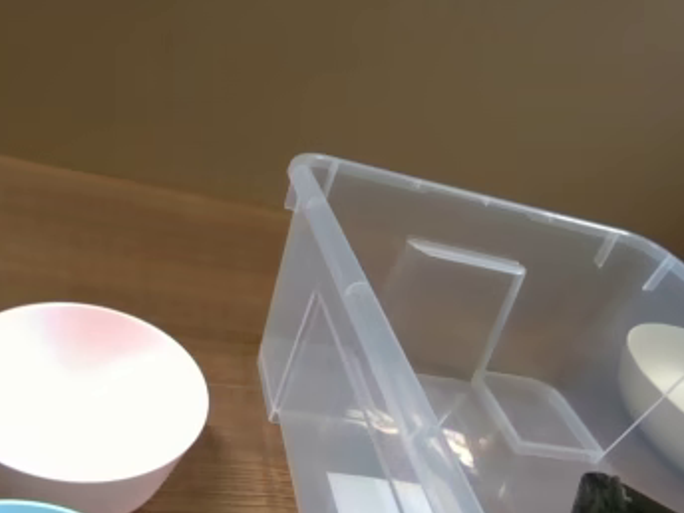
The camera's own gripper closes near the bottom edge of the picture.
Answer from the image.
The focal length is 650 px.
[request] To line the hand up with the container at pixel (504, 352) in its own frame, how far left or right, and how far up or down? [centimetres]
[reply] 17.9 centimetres to the right, then 19.2 centimetres down
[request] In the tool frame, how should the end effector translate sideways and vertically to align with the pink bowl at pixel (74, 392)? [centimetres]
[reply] 10.1 centimetres to the left, then 13.5 centimetres down
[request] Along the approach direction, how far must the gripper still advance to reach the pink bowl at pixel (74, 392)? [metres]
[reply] approx. 0.210 metres
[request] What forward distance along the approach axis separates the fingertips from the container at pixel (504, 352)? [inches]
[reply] approx. 13.3 inches
